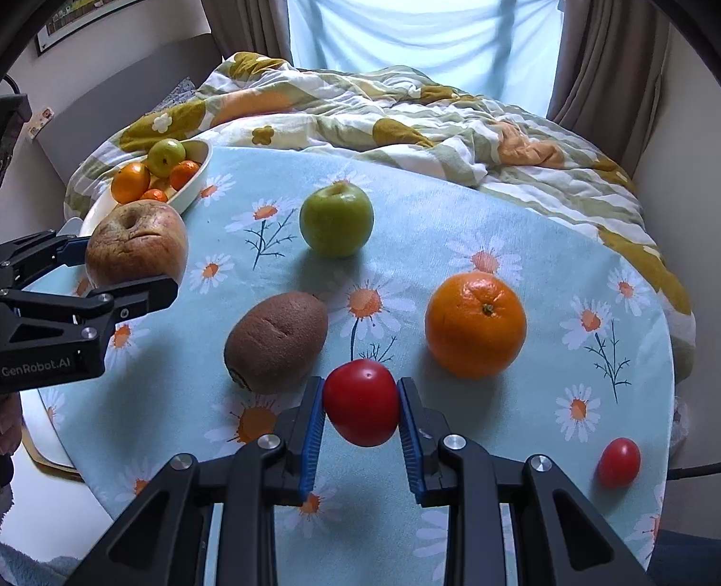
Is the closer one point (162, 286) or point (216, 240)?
point (162, 286)

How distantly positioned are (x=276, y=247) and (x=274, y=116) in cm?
67.1

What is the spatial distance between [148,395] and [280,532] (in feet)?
0.427

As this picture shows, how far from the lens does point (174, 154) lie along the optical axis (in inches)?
11.02

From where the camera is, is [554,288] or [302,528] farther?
[554,288]

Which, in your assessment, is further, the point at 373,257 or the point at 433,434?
the point at 373,257

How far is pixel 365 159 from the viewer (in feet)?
1.569

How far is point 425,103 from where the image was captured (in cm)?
85.3

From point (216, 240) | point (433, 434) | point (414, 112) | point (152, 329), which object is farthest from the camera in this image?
point (414, 112)

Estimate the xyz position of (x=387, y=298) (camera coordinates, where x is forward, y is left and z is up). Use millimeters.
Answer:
(193, -18, -4)

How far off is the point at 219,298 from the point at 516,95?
1484mm

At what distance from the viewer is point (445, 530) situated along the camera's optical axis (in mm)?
111

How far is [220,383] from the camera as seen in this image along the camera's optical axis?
16.4 cm

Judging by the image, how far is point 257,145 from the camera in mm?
676

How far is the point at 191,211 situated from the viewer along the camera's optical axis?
0.266m

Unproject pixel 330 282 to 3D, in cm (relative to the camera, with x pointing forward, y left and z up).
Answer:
(20.2, 2.1, 0.7)

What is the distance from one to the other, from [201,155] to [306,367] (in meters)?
0.313

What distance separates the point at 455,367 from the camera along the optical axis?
14.2 cm

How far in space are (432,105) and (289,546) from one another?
1.103m

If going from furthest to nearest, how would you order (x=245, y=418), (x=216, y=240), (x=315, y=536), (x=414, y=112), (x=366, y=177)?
(x=414, y=112) > (x=366, y=177) > (x=216, y=240) > (x=245, y=418) > (x=315, y=536)

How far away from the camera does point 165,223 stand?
0.134 m

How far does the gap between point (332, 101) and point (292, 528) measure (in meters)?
0.984

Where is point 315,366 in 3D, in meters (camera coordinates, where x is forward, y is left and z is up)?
(0.169, 0.027, -0.043)
